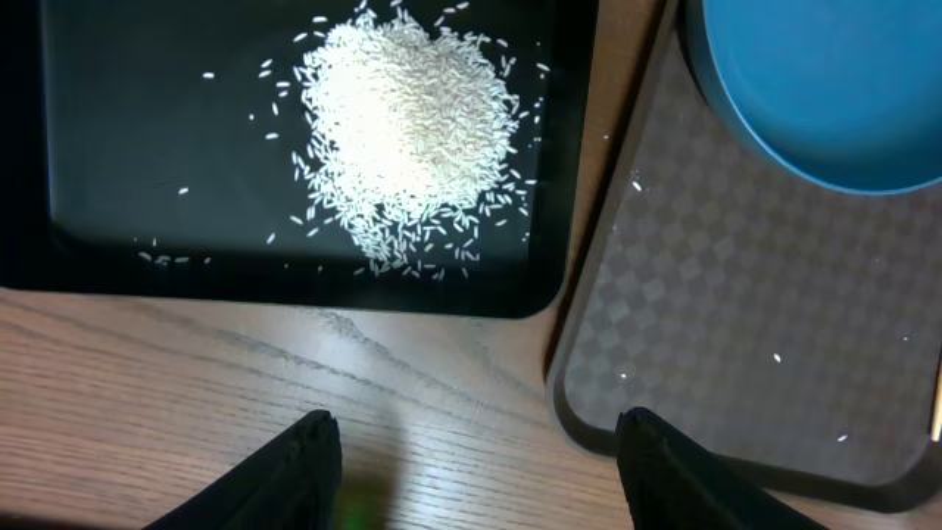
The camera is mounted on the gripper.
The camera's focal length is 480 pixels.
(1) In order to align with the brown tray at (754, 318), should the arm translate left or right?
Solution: right
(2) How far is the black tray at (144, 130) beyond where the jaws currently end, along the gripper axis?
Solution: About 17.3 centimetres along the axis.
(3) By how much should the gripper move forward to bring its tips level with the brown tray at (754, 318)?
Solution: About 18.3 centimetres.
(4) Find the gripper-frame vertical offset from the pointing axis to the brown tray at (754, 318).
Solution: Move 8.9 centimetres down.
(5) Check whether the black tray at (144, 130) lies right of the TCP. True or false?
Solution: false
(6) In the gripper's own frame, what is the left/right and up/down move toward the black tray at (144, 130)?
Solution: Shift 16.6 centimetres left and 2.9 centimetres up.
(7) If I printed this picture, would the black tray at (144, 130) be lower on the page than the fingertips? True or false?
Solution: False.
